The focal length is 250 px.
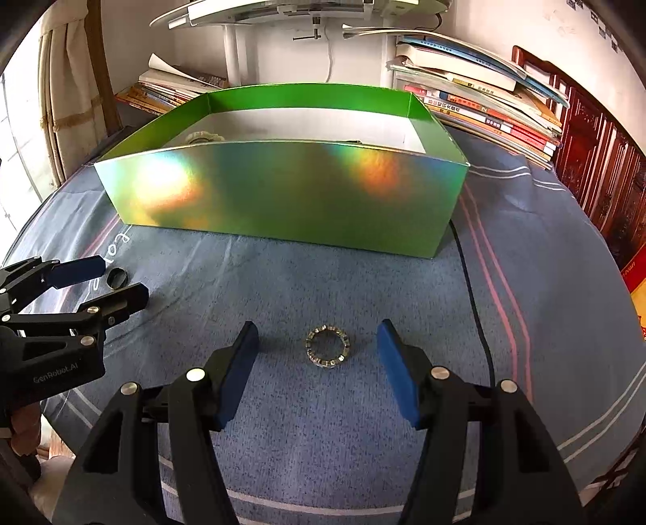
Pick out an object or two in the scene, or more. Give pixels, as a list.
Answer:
- silver studded ring [328,347]
- copper ring [118,278]
- carved wooden screen [606,170]
- thin black cable [474,307]

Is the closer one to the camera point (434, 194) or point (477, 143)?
point (434, 194)

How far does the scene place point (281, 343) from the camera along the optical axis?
123 mm

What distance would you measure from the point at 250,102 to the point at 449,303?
317mm

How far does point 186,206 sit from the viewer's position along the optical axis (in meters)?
0.16

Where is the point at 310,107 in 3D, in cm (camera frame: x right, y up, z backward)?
(-1.1, 19.2, -26.5)

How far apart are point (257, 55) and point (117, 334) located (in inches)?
25.30

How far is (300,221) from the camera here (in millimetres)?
150

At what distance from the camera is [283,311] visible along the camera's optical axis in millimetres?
135

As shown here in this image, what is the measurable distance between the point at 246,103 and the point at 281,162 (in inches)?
9.03

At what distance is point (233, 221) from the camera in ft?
0.53

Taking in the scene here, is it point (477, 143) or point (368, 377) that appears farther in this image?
point (477, 143)

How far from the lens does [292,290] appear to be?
0.474 ft

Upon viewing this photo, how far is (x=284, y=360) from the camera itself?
4.60 inches

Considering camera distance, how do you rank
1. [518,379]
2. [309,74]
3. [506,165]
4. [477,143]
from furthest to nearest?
[309,74] → [477,143] → [506,165] → [518,379]

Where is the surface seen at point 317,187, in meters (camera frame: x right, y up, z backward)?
(-0.001, 0.040, -0.129)

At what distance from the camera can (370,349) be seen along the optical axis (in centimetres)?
12.0

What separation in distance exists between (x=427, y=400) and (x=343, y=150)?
0.11 metres
